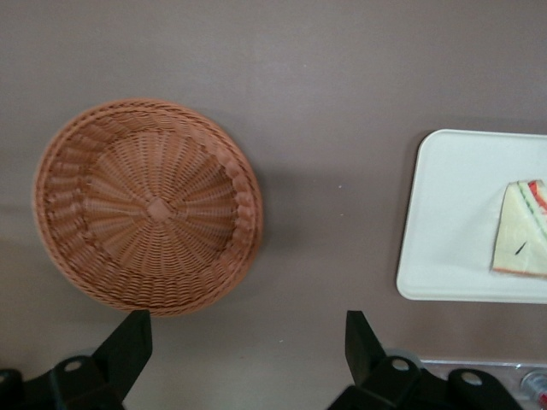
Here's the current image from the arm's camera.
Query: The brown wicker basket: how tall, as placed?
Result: 6cm
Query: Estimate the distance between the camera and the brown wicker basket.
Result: 47cm
